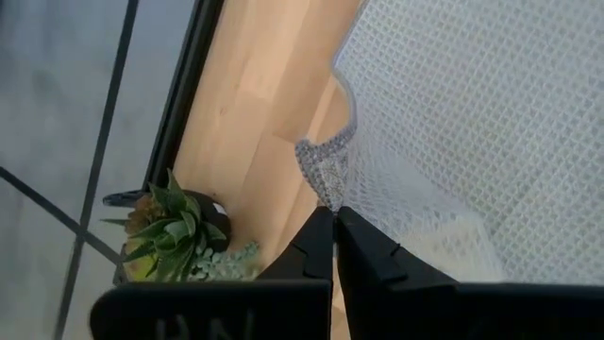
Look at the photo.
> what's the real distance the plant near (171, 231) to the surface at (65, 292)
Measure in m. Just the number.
2.282
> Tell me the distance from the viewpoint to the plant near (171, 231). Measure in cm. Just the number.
25.2
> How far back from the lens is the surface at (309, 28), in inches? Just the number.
11.6
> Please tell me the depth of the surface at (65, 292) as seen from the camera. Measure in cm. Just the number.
191.0
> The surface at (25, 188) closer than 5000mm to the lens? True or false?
True
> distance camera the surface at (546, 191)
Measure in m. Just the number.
0.233
